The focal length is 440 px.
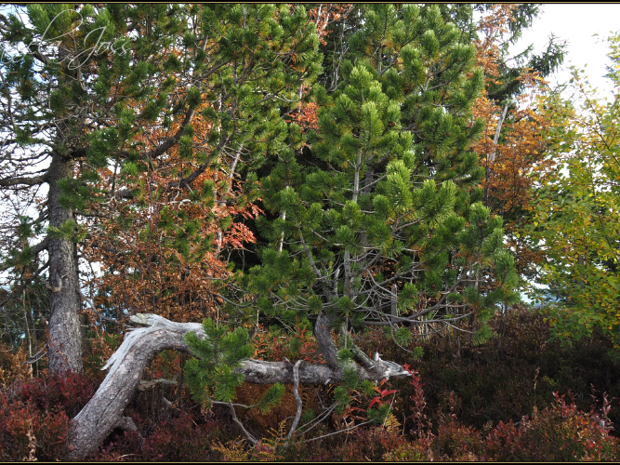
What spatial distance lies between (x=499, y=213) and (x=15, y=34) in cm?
820

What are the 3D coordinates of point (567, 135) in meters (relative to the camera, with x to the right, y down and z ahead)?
(3.13, -1.18, 5.51)

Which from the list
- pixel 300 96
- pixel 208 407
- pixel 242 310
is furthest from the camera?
pixel 300 96

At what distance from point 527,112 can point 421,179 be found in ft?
14.1

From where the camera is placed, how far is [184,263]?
5409 mm

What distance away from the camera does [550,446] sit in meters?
3.79

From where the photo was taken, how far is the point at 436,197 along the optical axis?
3.90m

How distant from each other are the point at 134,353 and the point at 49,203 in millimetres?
3414

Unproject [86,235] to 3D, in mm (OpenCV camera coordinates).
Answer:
(-3159, 46, 6177)

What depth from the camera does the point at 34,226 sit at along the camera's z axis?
20.6 ft

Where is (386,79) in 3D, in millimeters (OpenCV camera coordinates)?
(863, -1738, 5070)

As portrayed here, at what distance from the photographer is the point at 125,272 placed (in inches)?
213

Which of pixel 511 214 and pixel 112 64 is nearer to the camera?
pixel 112 64

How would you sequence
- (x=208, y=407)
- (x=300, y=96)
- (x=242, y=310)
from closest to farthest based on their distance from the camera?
(x=208, y=407)
(x=242, y=310)
(x=300, y=96)

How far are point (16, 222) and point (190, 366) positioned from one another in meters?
4.54

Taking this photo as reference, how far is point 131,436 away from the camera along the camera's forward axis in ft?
14.8

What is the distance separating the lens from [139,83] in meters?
5.40

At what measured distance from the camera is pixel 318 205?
4.27 meters

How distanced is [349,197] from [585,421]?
11.8 ft

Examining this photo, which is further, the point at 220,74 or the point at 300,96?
the point at 300,96

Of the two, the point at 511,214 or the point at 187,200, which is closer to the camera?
the point at 187,200

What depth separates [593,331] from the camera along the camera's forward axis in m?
7.37

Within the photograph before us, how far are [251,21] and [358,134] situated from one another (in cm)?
188
